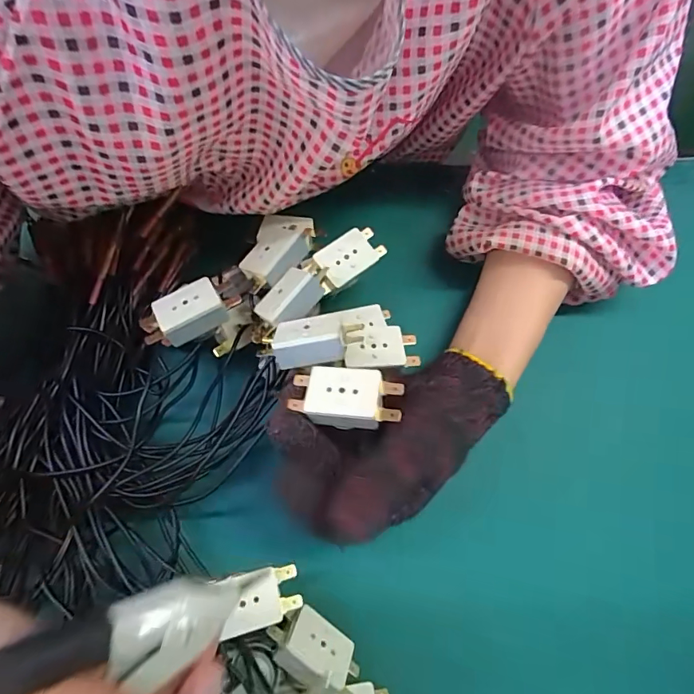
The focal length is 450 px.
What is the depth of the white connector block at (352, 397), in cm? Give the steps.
Opposite edges: (287, 403), (401, 412)
Real size ≈ 6.0 cm
Apparent size = sqrt((401 - 287)^2 + (412 - 403)^2) = 114 px
Depth = focal length * real size / apparent size = 450 * 6.0 / 114 = 23.7 cm
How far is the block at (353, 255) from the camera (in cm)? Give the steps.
Opposite edges: (326, 283), (383, 246)
Real size ≈ 4.6 cm
Apparent size = sqrt((383 - 326)^2 + (283 - 246)^2) = 68 px
Depth = focal length * real size / apparent size = 450 * 4.6 / 68 = 30.4 cm
